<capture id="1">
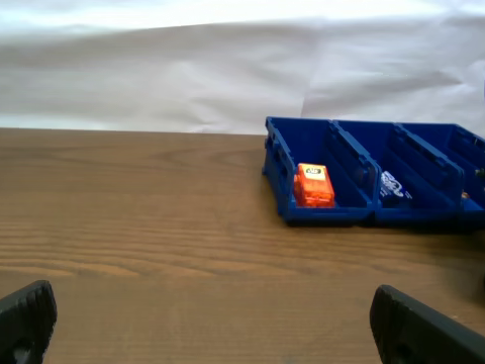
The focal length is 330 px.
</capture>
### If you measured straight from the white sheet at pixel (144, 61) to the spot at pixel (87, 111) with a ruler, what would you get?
5.5 inches

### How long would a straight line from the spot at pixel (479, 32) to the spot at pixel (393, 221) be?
15.8 inches

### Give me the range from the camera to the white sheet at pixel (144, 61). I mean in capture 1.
21.0 inches

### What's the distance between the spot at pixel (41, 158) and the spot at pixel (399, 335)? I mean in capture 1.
21.0 inches

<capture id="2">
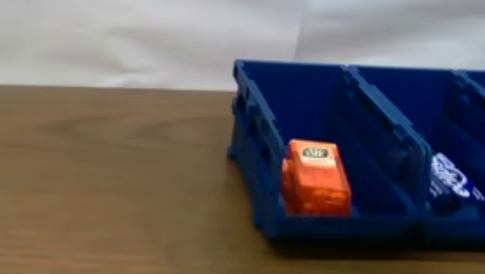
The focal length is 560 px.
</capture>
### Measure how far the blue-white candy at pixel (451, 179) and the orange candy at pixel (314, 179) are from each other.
4.6 inches

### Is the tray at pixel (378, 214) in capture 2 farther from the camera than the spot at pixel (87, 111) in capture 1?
No

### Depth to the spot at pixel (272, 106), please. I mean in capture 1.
23.8 inches

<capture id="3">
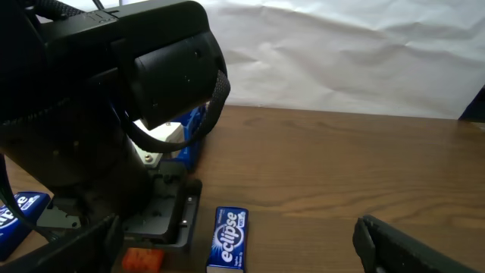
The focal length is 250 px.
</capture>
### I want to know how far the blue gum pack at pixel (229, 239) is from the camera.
10.2 inches

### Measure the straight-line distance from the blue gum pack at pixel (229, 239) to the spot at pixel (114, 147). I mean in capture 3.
6.4 inches

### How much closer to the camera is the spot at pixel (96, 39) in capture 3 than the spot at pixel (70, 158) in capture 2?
14.0 inches

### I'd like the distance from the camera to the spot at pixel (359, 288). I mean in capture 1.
13.1 inches

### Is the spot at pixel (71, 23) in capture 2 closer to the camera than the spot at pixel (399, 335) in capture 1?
No

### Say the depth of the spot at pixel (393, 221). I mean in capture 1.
16.4 inches

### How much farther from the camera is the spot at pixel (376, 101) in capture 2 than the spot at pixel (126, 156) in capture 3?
11.4 inches

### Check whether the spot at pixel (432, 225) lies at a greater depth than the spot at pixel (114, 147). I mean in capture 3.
Yes

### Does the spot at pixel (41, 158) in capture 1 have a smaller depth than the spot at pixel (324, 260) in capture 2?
No

